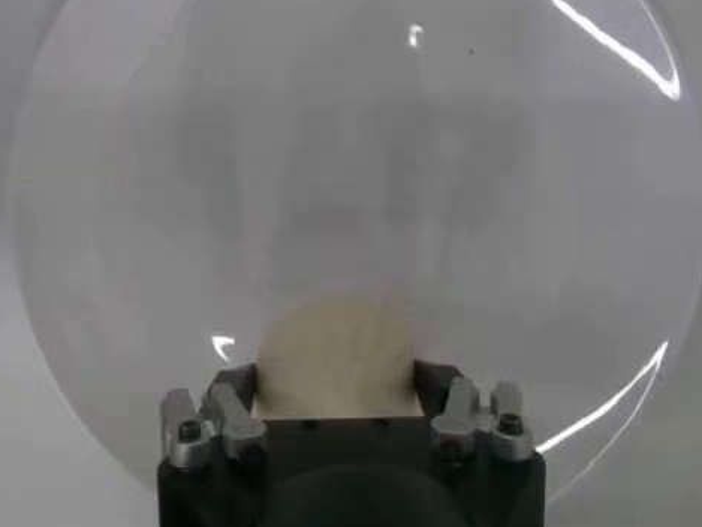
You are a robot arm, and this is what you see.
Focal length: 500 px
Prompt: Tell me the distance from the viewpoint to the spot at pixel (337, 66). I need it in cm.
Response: about 24.8 centimetres

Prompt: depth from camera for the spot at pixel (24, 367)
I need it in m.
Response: about 0.249 metres

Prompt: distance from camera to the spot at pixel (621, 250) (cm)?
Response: about 26.2 centimetres

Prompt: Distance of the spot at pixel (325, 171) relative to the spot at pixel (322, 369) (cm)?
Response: about 9.8 centimetres

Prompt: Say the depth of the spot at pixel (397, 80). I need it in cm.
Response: about 25.2 centimetres

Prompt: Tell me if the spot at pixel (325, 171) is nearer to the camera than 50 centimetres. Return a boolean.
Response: true

